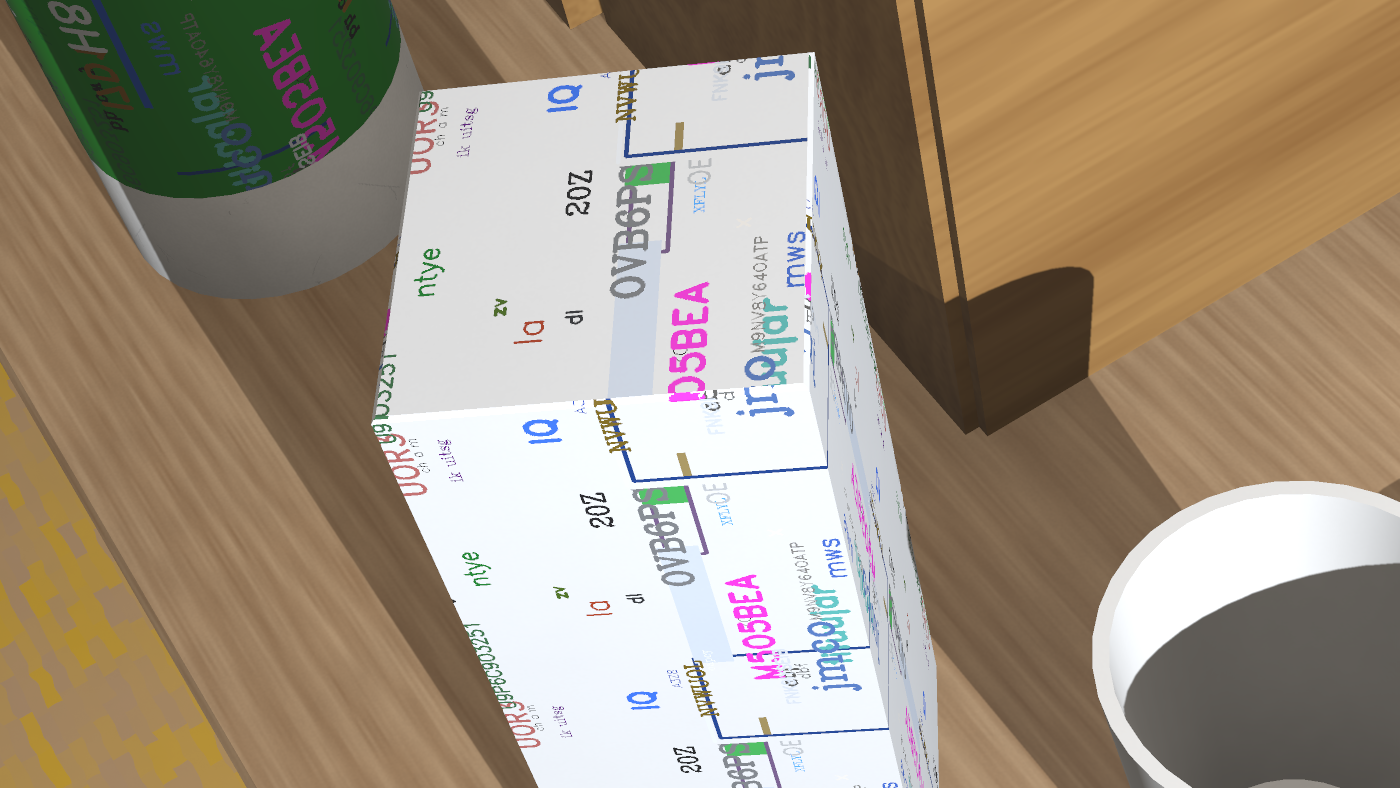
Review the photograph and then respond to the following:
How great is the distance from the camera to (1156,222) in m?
0.585

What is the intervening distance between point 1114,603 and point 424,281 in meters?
0.144

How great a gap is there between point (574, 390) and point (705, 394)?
20 millimetres

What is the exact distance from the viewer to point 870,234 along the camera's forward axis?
0.593 meters

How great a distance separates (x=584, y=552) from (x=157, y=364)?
0.929ft

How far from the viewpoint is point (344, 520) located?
24.60 inches

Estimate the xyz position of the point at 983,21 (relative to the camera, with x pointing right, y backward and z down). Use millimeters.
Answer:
(56, -509, -74)

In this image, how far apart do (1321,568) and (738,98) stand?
0.505 ft

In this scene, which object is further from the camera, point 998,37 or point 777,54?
point 777,54

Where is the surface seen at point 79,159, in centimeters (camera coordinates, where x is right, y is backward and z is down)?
(-17.4, -72.0, -6.6)

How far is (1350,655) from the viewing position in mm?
500

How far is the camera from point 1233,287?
619 millimetres

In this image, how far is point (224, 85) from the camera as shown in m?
0.615

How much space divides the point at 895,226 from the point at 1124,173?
0.052 m

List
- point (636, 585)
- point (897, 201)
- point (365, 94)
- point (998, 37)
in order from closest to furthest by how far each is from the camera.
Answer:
point (636, 585) < point (998, 37) < point (897, 201) < point (365, 94)

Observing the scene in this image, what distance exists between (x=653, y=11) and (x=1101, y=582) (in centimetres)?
19.5

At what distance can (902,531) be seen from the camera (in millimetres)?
512

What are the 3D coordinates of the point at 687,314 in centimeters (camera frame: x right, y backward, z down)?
(-0.2, -39.0, -1.2)

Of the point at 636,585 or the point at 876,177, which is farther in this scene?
the point at 876,177

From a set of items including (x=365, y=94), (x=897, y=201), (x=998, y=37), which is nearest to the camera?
(x=998, y=37)

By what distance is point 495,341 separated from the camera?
0.393 m

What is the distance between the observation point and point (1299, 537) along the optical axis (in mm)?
480

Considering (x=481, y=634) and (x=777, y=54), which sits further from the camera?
(x=777, y=54)
